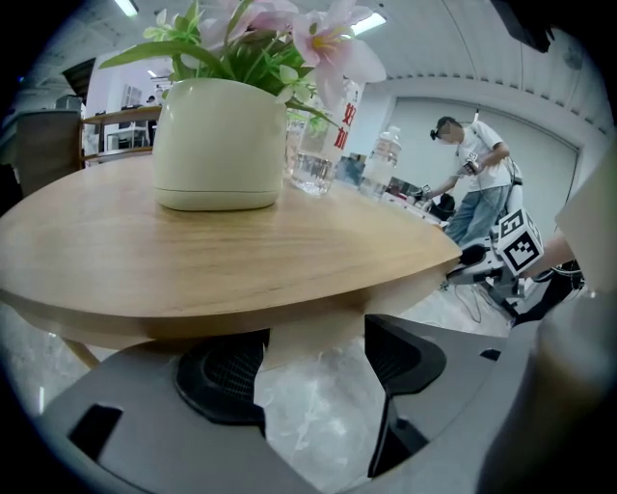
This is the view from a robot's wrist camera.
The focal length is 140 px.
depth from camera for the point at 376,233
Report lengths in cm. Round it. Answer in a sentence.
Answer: In this image, the depth of the point at 376,233 is roughly 13 cm.
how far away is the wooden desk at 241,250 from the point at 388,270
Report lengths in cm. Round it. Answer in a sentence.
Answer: The estimated distance from the wooden desk at 241,250 to the point at 388,270 is 8 cm.
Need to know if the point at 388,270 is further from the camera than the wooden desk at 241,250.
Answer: Yes
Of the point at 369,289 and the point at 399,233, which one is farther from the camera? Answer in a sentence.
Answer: Looking at the point at 399,233 and the point at 369,289, the one further back is the point at 399,233.
